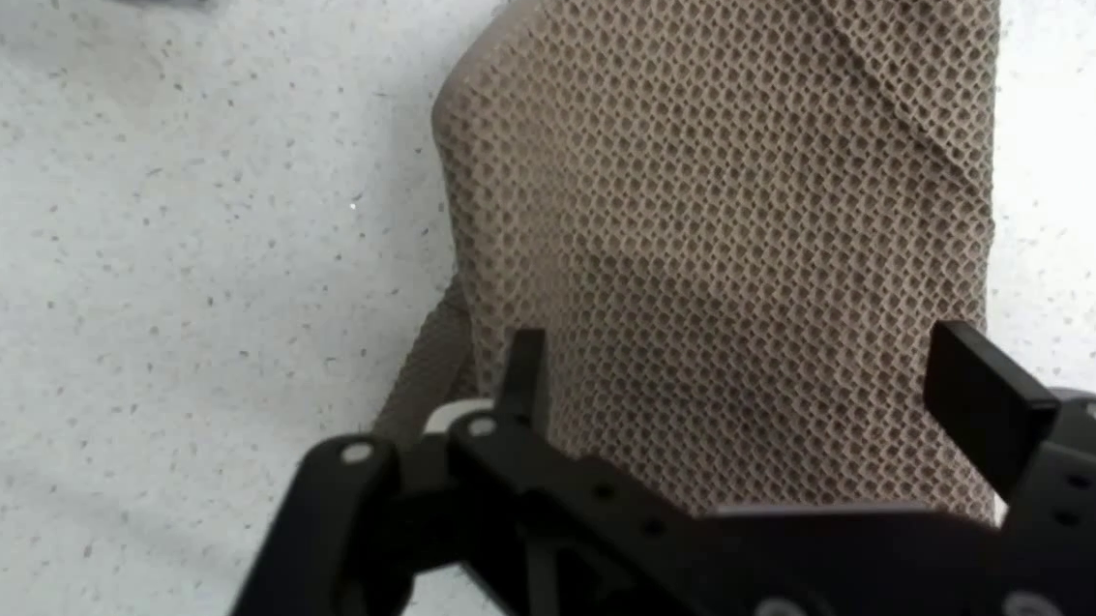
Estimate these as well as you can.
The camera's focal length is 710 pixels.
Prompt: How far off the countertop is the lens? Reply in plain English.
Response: The camera is at 23.5cm.

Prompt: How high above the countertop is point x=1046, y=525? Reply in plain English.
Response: It's 15.9cm up.

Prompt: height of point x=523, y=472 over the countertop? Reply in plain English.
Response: Its height is 14.2cm.

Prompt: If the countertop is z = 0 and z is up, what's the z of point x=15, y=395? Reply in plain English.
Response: Its height is 0.0cm.

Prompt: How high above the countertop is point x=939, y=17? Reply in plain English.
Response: It's 2.1cm up.

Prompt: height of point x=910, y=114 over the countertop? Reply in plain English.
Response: It's 2.1cm up.

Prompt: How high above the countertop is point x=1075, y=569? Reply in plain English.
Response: Its height is 16.6cm.

